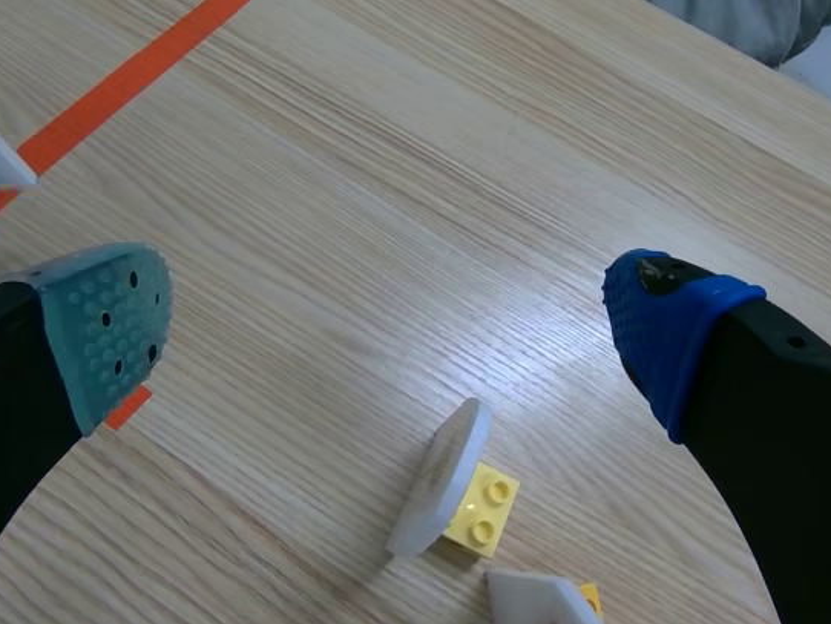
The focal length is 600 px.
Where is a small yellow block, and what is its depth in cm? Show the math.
Position in the image: (480, 518)
Endpoints: (467, 547), (502, 474)
Apparent size = √((502 - 467)² + (547 - 474)²) = 81 px
Real size ≈ 3.0 cm
Distance from the camera = focal length × real size / apparent size = 600 × 3.0 / 81 = 22.2 cm
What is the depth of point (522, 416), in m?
0.280
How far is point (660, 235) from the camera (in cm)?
33.5
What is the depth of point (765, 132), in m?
0.384
